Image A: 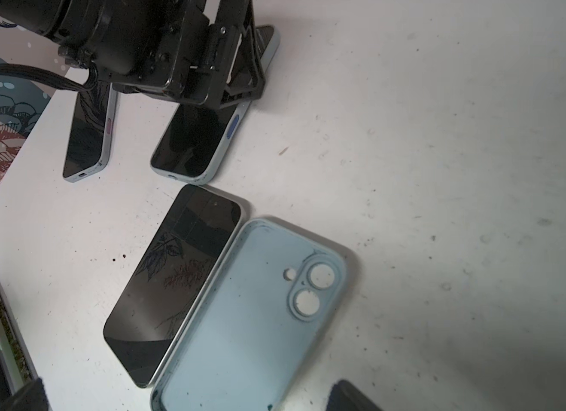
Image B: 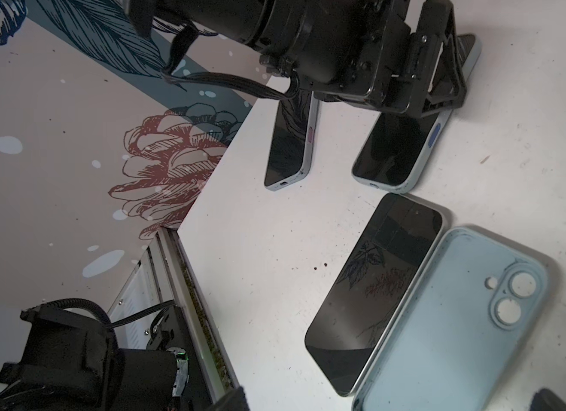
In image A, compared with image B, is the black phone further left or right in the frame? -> Left
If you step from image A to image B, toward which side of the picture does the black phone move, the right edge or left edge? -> Right edge
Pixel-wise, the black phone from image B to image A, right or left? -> Left
